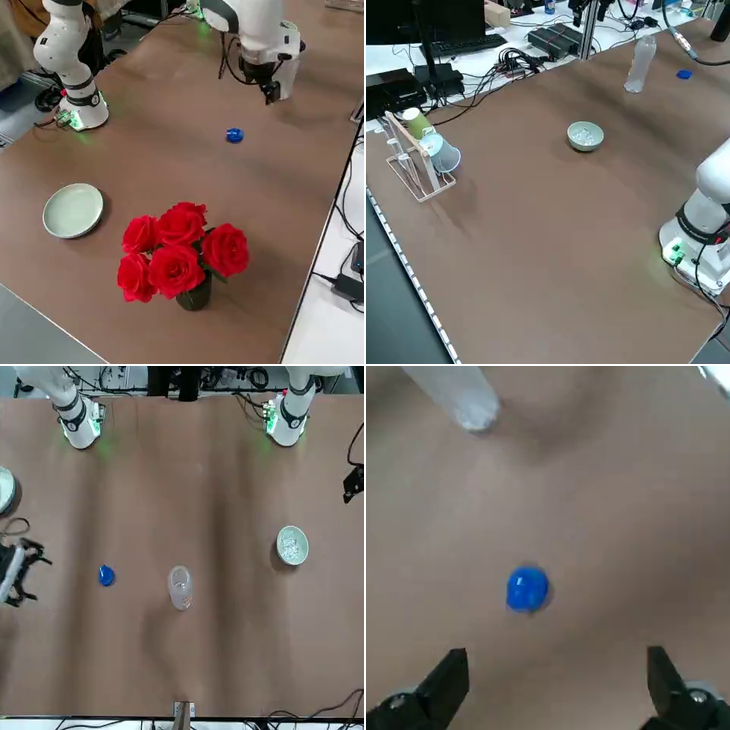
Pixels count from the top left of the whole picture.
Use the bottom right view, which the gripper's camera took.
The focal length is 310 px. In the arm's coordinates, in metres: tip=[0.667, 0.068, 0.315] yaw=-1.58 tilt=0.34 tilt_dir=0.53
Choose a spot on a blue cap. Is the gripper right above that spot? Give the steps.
Blue cap: pixel (527, 590)
Going straight down, the gripper lands at: (610, 614)
Error right in the picture ≈ -0.114 m
Error up in the picture ≈ 0.035 m
Picture right, in the arm's axes = (cos(yaw), sin(yaw)) = (cos(-1.58), sin(-1.58)) = (-0.009, -1.000)
Picture up, in the arm's axes = (-sin(yaw), cos(yaw)) = (1.000, -0.009)
Move = error right × picture right + error up × picture up = -0.114 × (-0.009, -1.000) + 0.035 × (1.000, -0.009) = (0.036, 0.114) m
New position = tip + move = (0.667, 0.068) + (0.036, 0.114) = (0.703, 0.182) m
Distance to move = √(0.036² + 0.114²) = 0.120 m
Lined up (within 0.02 m)? 0.120 ≥ 0.02, so no
